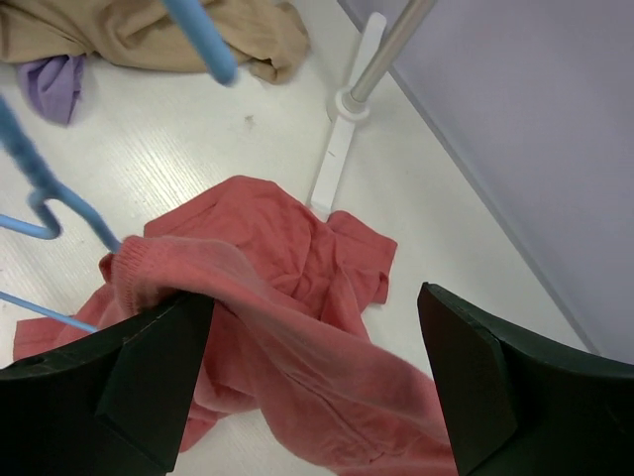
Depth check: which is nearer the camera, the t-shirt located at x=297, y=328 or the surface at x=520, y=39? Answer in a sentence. The t-shirt located at x=297, y=328 is nearer the lens.
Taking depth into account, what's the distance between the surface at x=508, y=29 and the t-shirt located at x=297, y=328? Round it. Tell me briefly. Roughly 54 cm in a straight line.
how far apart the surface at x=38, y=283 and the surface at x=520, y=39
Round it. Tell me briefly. Close to 62 cm.
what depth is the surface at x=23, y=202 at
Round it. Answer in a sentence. The depth is 39 cm.
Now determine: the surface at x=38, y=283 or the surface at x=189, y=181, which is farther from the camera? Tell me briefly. Looks like the surface at x=189, y=181.
